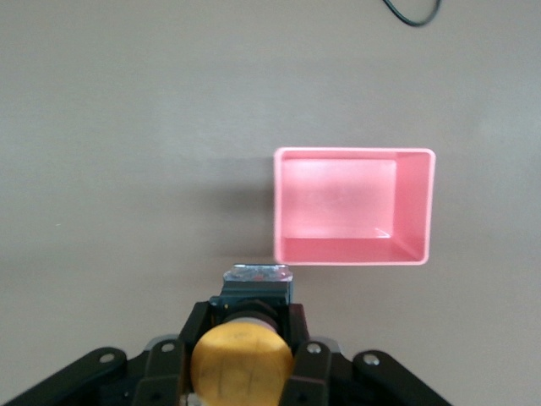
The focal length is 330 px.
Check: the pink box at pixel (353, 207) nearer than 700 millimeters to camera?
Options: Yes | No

Yes

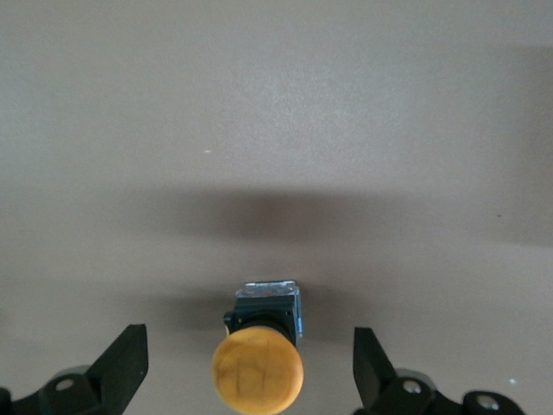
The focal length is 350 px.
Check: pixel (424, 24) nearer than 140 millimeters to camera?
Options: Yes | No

No

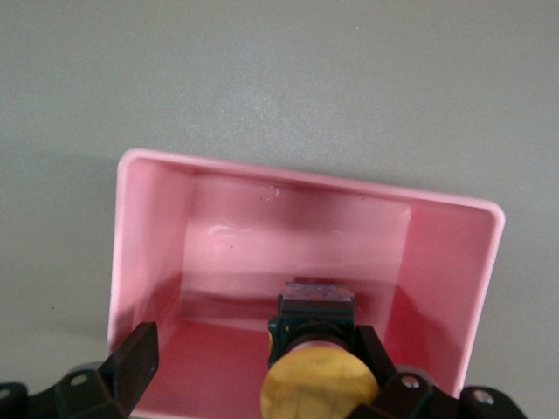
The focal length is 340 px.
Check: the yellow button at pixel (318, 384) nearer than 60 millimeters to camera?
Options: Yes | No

No

